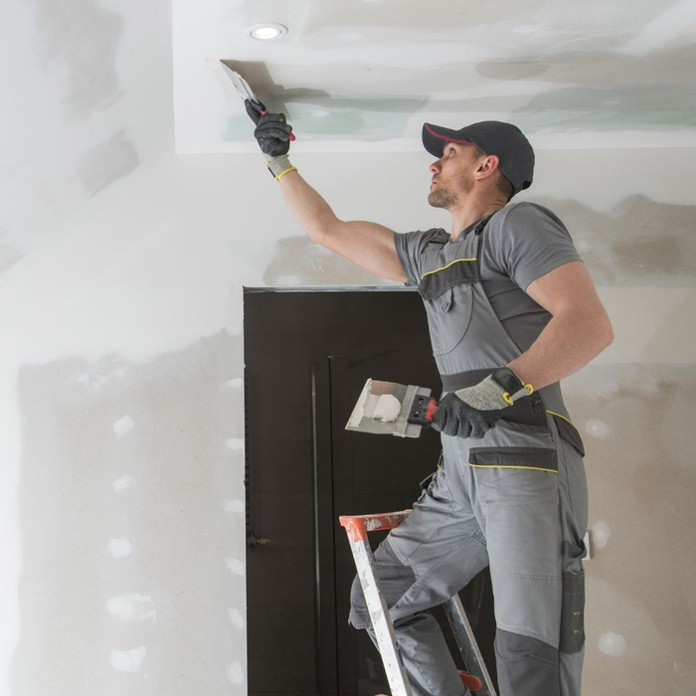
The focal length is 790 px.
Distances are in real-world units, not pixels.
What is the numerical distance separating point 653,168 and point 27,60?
8.25 ft

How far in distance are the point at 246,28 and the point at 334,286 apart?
3.79 feet

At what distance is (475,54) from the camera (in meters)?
2.51

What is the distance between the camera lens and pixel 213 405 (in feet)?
10.1

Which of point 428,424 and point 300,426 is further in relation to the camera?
point 300,426

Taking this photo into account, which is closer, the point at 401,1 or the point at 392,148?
the point at 401,1

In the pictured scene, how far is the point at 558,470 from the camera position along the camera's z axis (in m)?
1.75

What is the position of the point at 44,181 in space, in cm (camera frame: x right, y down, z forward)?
(-106, -58, 275)

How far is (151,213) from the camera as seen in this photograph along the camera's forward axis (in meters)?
3.18

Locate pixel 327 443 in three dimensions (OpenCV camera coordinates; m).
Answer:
(-0.08, 0.39, 3.16)

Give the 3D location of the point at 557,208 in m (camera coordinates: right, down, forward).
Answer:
(0.88, -0.59, 3.31)

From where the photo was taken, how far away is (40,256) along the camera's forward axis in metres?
3.12

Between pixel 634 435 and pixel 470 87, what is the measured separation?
1.51 m

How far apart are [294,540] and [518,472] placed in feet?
5.13

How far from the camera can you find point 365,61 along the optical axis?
252 cm

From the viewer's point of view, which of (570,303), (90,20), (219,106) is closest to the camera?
(570,303)

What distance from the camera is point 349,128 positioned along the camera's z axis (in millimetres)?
3076

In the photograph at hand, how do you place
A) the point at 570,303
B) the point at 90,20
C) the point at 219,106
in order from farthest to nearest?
the point at 219,106
the point at 90,20
the point at 570,303

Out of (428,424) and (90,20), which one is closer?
(428,424)

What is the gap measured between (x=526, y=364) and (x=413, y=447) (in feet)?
5.37

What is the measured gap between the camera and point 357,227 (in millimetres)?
2355

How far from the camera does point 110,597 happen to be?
2.95m

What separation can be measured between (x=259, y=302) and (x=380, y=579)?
1.45 meters
